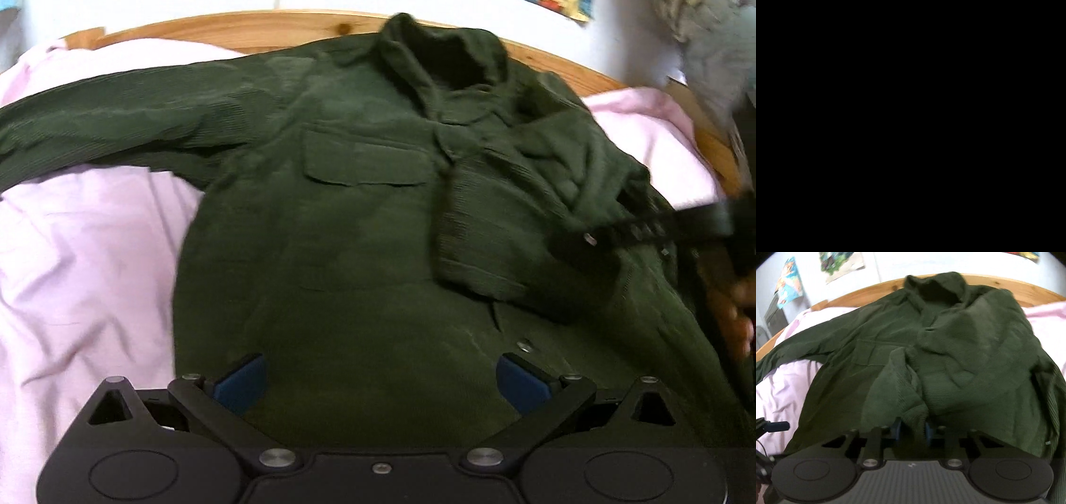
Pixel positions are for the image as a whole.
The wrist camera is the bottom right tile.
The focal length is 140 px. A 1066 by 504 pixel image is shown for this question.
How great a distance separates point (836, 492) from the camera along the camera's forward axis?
0.033m

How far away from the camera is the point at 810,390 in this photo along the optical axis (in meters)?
0.306

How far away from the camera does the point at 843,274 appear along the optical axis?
1.359ft

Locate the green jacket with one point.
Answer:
(969, 339)

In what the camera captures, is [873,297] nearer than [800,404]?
No

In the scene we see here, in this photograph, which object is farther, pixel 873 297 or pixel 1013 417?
pixel 873 297

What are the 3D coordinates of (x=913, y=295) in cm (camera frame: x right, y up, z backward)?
(0.0, 23.9, -32.3)

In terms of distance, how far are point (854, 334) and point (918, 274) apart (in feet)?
0.947

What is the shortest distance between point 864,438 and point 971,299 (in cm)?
34.2

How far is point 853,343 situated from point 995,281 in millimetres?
414

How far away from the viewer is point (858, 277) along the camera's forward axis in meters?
0.421

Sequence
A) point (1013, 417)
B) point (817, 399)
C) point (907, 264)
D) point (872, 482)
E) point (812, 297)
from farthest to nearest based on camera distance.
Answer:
point (812, 297)
point (907, 264)
point (817, 399)
point (1013, 417)
point (872, 482)

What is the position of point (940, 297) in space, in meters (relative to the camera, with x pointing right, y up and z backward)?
(0.068, 0.219, -0.298)

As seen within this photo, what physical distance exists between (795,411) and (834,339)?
228 mm

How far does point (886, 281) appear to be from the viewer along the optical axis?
15.75 inches

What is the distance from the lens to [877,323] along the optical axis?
14.24 inches

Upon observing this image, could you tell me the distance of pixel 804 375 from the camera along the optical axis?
12.58 inches

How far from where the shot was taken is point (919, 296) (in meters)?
0.322
